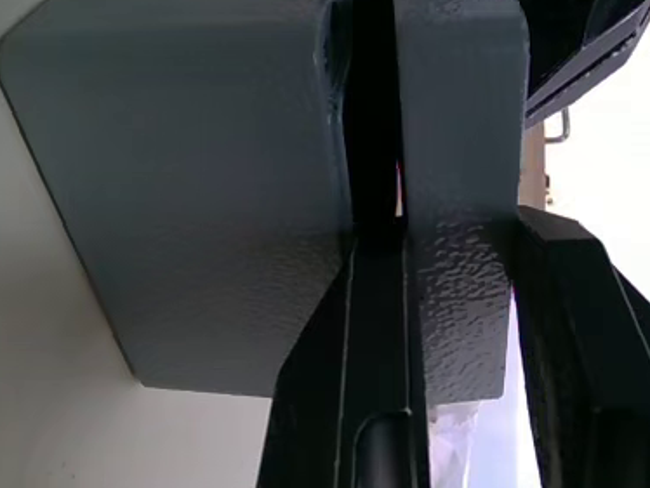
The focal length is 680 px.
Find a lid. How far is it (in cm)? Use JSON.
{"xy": [457, 40], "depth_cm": 7.9}
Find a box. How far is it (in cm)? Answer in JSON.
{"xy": [198, 127], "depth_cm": 8.4}
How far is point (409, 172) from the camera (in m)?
0.09
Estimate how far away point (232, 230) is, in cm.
9.4
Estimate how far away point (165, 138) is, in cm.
8.5
